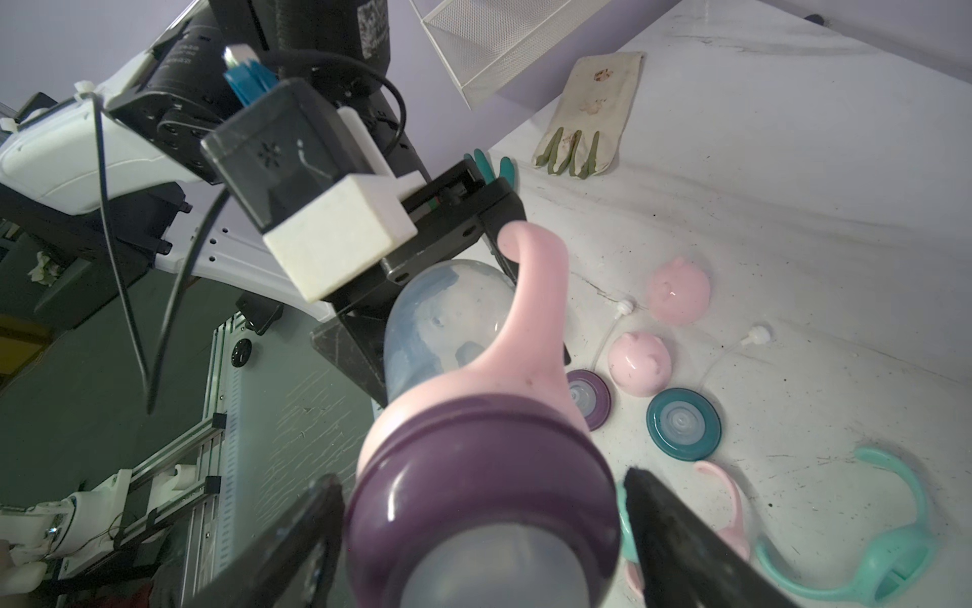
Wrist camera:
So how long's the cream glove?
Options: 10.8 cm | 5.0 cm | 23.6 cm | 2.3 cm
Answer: 23.6 cm
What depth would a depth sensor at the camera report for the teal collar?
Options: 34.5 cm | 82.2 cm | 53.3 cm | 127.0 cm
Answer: 34.5 cm
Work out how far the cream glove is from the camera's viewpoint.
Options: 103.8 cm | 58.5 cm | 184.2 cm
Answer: 58.5 cm
